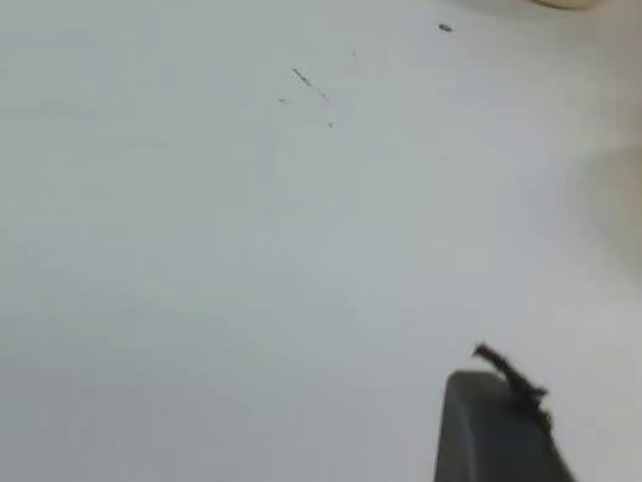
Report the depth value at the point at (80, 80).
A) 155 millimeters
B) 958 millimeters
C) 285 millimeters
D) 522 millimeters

C

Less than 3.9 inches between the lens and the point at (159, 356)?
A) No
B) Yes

A

